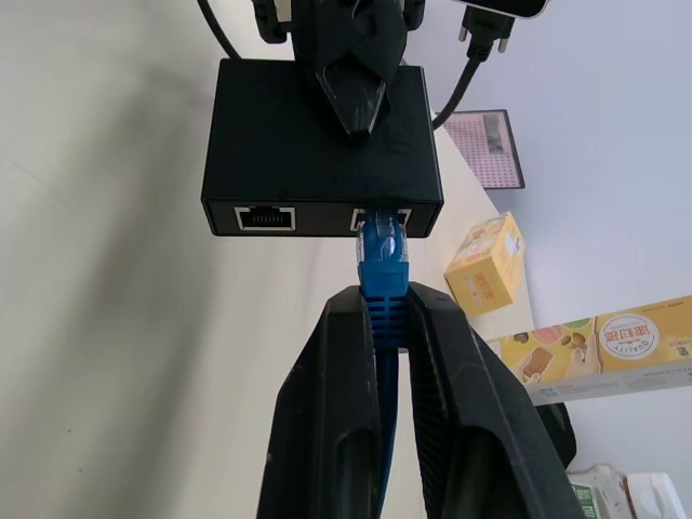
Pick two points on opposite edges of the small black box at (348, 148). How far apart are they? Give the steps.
Physical span ≈ 5.7 cm
Edges: (209, 147), (435, 149)
Span in the image = √((435 - 209)² + (149 - 147)²) = 226 px
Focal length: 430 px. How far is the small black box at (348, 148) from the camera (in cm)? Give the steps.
Distance = focal length × physical span / span in the image = 430 × 5.7 / 226 = 10.8 cm
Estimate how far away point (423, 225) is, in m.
0.12
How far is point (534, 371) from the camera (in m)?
0.39
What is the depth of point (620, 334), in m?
0.36
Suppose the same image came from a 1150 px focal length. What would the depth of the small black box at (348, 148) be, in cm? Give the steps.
Distance = focal length × physical span / span in the image = 1150 × 5.7 / 226 = 29.0 cm
